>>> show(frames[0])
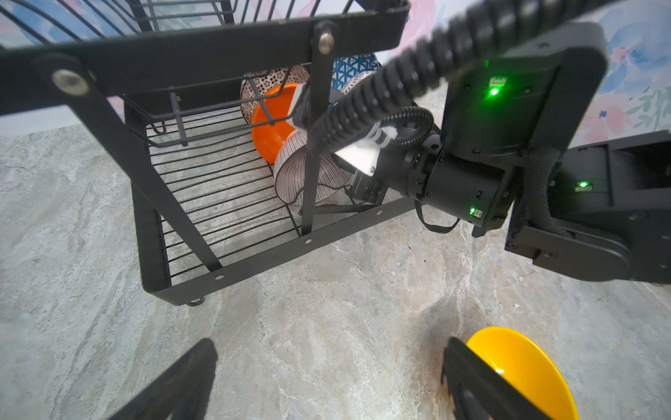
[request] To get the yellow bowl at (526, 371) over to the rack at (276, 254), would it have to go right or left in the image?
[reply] left
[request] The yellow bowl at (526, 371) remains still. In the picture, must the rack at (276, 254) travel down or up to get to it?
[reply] down
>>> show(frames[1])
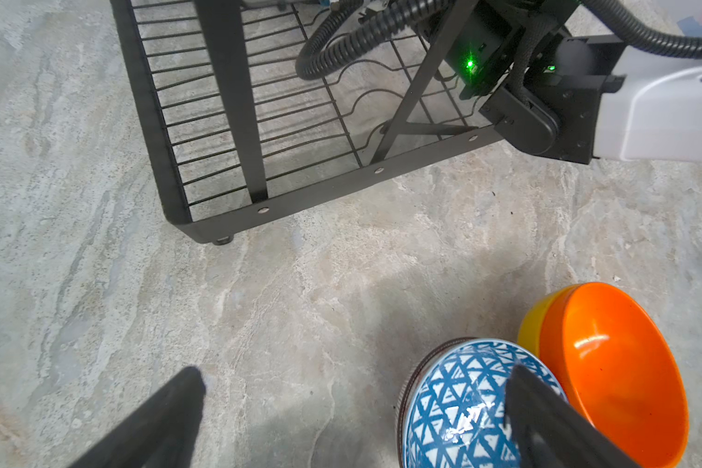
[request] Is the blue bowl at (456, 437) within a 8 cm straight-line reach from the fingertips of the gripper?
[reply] no
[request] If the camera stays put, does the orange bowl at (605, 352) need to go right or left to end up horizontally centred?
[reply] left
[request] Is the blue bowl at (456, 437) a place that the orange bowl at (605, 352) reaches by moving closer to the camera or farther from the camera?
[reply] closer
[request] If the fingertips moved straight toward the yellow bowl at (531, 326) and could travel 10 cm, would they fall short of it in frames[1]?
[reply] yes
